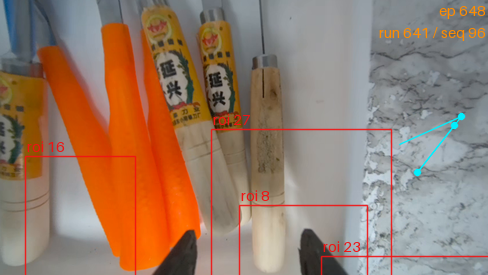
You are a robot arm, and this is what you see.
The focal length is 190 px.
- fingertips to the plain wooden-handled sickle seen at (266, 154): 4.7 cm.
